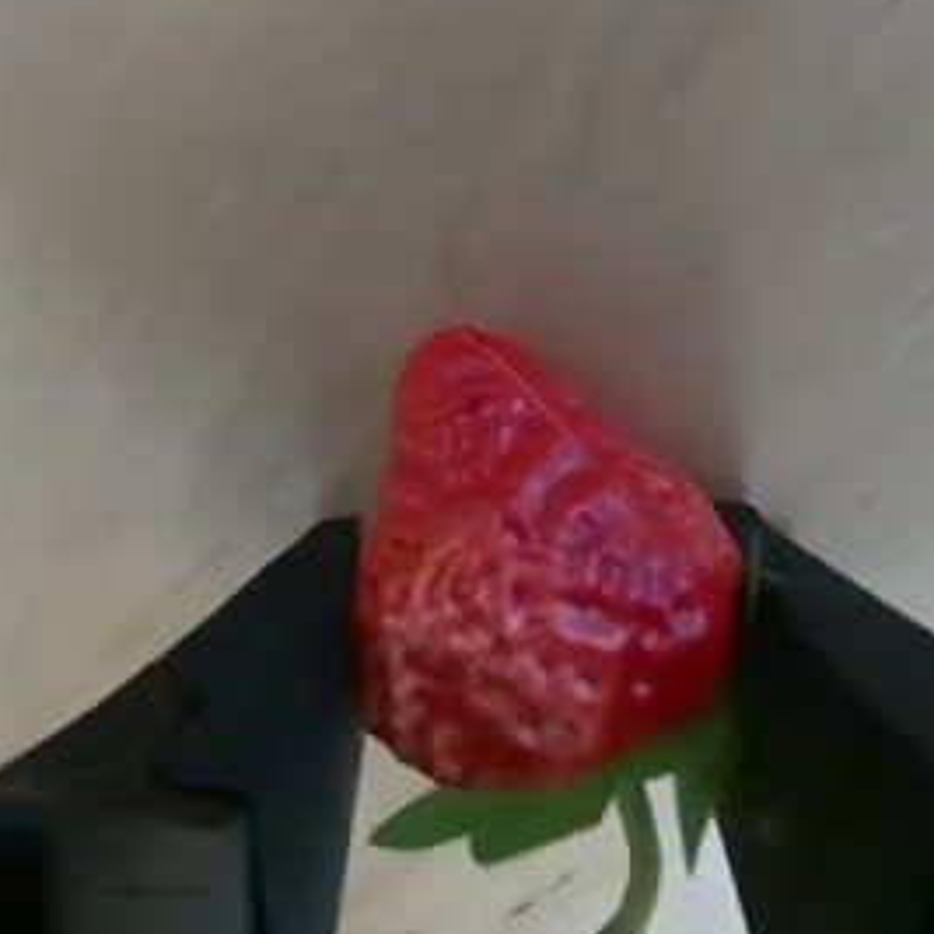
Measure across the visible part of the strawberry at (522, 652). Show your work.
Physical size ≈ 2.7 cm
Edges: (356, 639), (725, 669)
Size in pixels = sqrt((725 - 356)^2 + (669 - 639)^2) = 370 px
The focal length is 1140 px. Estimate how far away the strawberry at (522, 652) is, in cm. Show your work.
Depth = focal length * physical size / size in pixels = 1140 * 2.7 / 370 = 8.3 cm
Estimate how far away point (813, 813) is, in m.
0.071
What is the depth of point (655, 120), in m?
0.079
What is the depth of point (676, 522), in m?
0.082
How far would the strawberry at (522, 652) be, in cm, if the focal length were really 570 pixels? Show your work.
Depth = focal length * physical size / size in pixels = 570 * 2.7 / 370 = 4.2 cm
